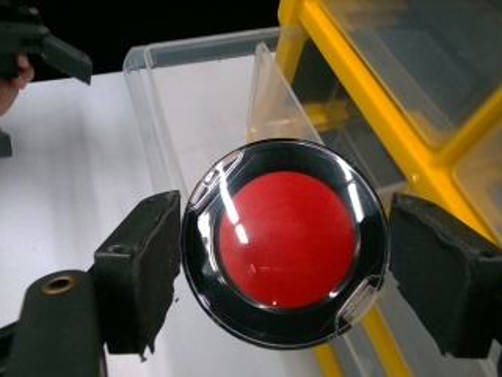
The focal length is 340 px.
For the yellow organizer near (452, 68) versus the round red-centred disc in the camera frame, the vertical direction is up.
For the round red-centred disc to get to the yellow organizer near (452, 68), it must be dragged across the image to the right.
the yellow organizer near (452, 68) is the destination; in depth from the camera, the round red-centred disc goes farther
